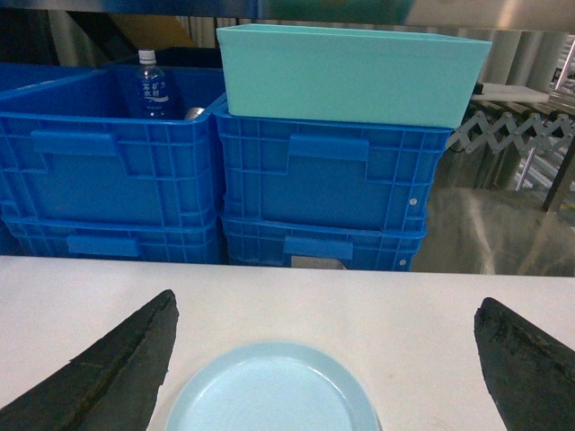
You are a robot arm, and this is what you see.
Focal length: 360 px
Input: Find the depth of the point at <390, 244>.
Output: 21.4 in.
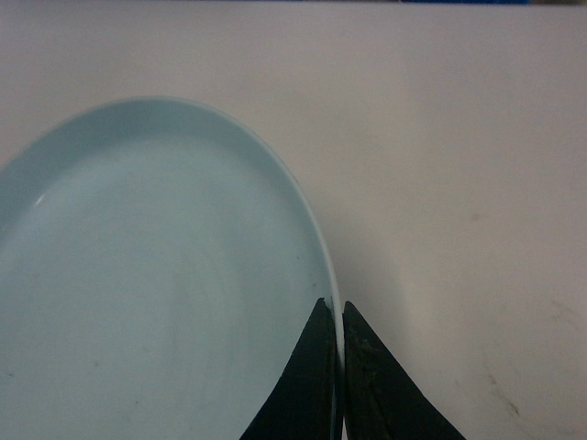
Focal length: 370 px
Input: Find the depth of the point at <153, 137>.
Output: 5.8 in.
